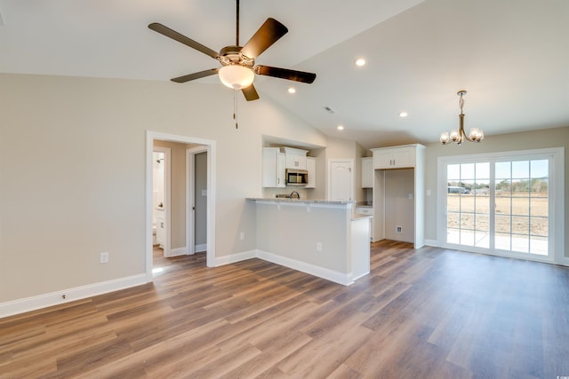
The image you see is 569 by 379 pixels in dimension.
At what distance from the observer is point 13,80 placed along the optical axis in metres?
2.67

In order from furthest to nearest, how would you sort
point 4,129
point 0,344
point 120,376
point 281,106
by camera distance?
point 281,106 → point 4,129 → point 0,344 → point 120,376

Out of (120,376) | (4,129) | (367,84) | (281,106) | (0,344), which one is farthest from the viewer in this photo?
(281,106)

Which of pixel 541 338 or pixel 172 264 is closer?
pixel 541 338

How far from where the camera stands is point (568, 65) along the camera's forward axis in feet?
9.39

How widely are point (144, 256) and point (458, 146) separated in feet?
20.1

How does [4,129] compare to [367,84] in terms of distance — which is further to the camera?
[367,84]

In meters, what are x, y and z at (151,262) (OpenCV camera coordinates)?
(-1.86, 1.02, 3.59)

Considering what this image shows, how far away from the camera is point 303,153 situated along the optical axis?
6.15 meters

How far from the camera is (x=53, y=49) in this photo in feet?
7.86

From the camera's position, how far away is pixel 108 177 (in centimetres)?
324

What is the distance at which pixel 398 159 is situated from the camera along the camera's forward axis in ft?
18.9

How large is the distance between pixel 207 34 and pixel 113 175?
2.08 metres

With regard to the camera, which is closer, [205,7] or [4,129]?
[205,7]

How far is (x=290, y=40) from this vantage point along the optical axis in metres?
2.96

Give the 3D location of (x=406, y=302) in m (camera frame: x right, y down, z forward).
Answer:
(1.41, 1.31, 2.98)

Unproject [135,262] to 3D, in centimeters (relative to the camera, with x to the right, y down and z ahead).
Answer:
(-201, 98, 347)

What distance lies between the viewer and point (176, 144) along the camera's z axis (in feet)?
16.4

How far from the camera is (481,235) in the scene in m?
5.21

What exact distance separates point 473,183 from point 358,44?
408 centimetres

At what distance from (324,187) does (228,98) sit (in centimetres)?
317

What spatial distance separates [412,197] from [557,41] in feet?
13.1

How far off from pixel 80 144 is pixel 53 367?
2.30 m
